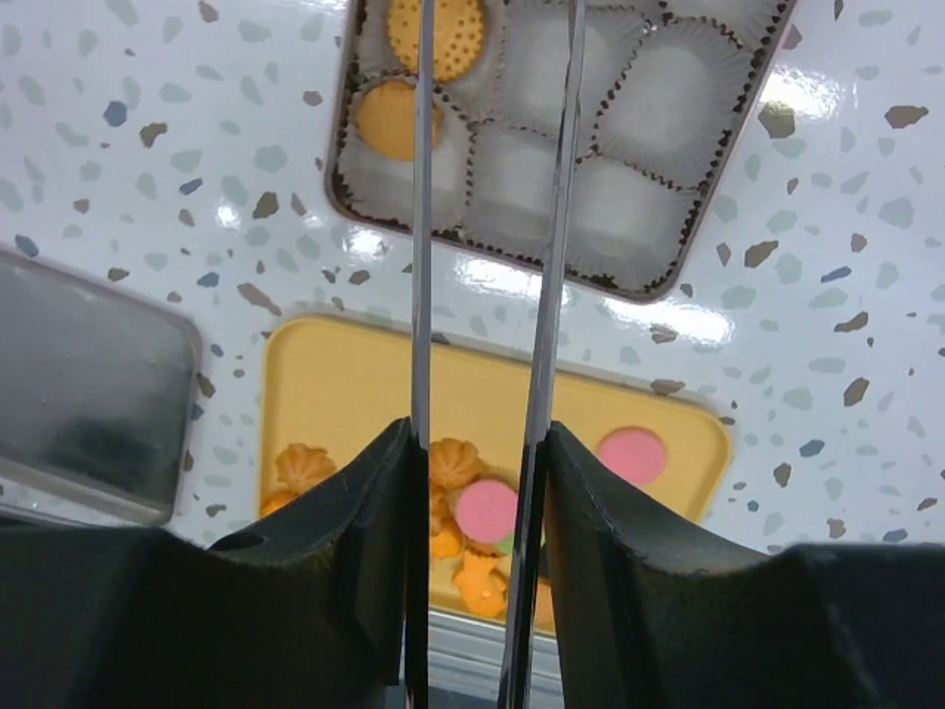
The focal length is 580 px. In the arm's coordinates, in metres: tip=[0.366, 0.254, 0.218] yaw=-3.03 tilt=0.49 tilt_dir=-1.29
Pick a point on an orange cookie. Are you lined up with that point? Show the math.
Orange cookie: pixel (405, 25)
Where the gripper would land: (514, 263)
Gap right in the picture: about -0.053 m
Gap up in the picture: about 0.118 m
Picture right, in the arm's axes = (cos(yaw), sin(yaw)) = (cos(-3.03), sin(-3.03)) = (-0.994, -0.111)
Picture up, in the arm's axes = (-sin(yaw), cos(yaw)) = (0.111, -0.994)
Move = gap right * picture right + gap up * picture up = -0.053 * (-0.994, -0.111) + 0.118 * (0.111, -0.994) = (0.066, -0.111) m
Target = tip + move = (0.366, 0.254) + (0.066, -0.111) = (0.432, 0.143) m
Length of the move = sqrt(0.066^2 + (-0.111)^2) = 0.129 m
Lined up (within 0.02 m)? 0.129 >= 0.02, so no
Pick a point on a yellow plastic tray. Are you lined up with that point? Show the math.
Yellow plastic tray: pixel (335, 387)
Where the gripper would land: (514, 263)
Gap right in the picture: about -0.118 m
Gap up in the picture: about -0.089 m
Picture right, in the arm's axes = (cos(yaw), sin(yaw)) = (cos(-3.03), sin(-3.03)) = (-0.994, -0.111)
Picture up, in the arm's axes = (-sin(yaw), cos(yaw)) = (0.111, -0.994)
Move = gap right * picture right + gap up * picture up = -0.118 * (-0.994, -0.111) + (-0.089) * (0.111, -0.994) = (0.107, 0.102) m
Target = tip + move = (0.366, 0.254) + (0.107, 0.102) = (0.473, 0.356) m
Length of the move = sqrt(0.107^2 + 0.102^2) = 0.148 m
Lined up (within 0.02 m)? 0.148 >= 0.02, so no
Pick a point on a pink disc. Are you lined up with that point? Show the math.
Pink disc: pixel (631, 451)
Where the gripper would land: (514, 263)
Gap right in the picture: about 0.080 m
Gap up in the picture: about -0.126 m
Picture right, in the arm's axes = (cos(yaw), sin(yaw)) = (cos(-3.03), sin(-3.03)) = (-0.994, -0.111)
Picture up, in the arm's axes = (-sin(yaw), cos(yaw)) = (0.111, -0.994)
Move = gap right * picture right + gap up * picture up = 0.080 * (-0.994, -0.111) + (-0.126) * (0.111, -0.994) = (-0.094, 0.116) m
Target = tip + move = (0.366, 0.254) + (-0.094, 0.116) = (0.272, 0.370) m
Length of the move = sqrt((-0.094)^2 + 0.116^2) = 0.149 m
Lined up (within 0.02 m)? 0.149 >= 0.02, so no
